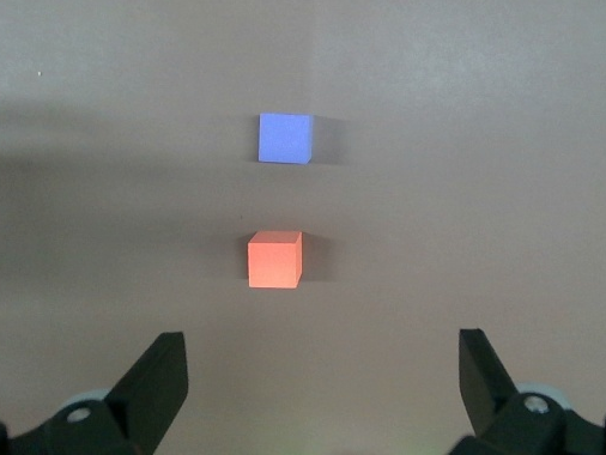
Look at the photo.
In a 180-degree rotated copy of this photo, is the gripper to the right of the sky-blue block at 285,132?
no
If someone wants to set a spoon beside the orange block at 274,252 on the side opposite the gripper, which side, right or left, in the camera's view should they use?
left
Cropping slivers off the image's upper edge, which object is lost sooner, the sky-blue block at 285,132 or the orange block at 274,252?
the sky-blue block
